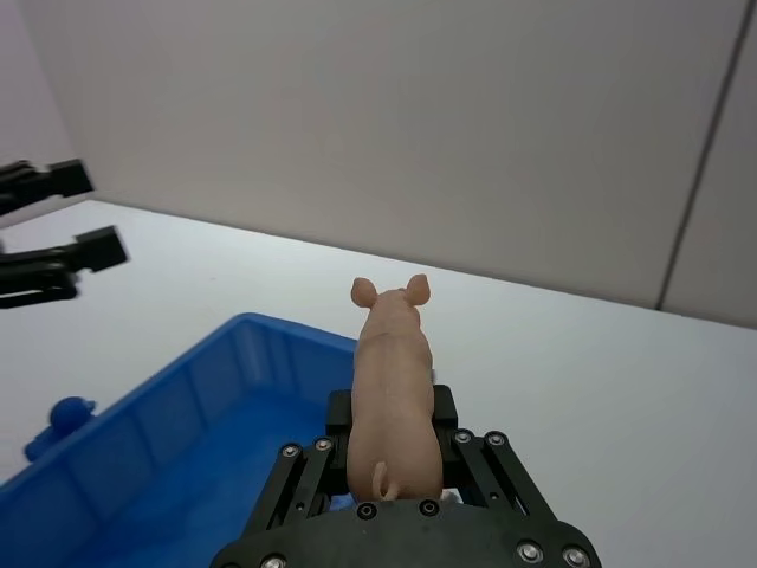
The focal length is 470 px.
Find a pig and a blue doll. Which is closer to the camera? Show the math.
Pig: at (390, 356), depth: about 15.4 cm
Blue doll: at (59, 419), depth: about 33.6 cm
Depths: 15.4 < 33.6
Closer to the camera: pig
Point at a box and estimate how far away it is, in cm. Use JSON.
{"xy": [179, 439], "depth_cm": 34.0}
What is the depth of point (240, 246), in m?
0.655
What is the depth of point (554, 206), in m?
0.495
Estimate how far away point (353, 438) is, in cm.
13.8
